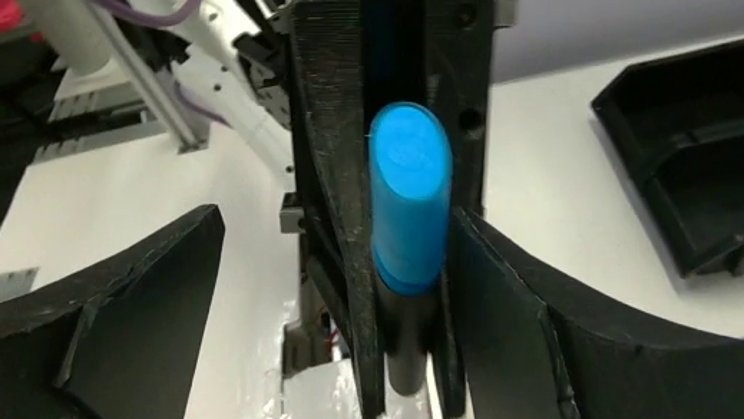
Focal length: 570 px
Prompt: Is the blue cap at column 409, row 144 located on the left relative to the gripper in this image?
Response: no

